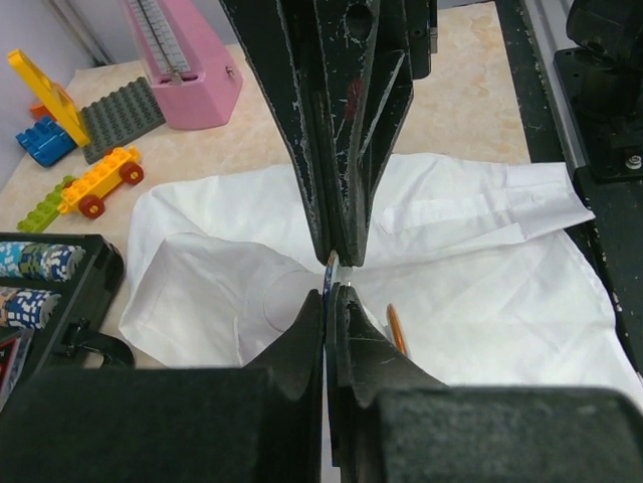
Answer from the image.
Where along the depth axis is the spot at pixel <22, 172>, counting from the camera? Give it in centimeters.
roughly 64.7 cm

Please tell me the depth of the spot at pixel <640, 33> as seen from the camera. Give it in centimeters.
roughly 33.3 cm

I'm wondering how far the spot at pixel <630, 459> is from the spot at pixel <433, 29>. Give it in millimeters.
roughly 166 mm

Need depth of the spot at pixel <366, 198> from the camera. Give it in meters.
roughly 0.161 m

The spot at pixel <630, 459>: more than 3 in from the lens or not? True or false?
false

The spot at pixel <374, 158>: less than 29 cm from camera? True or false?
true

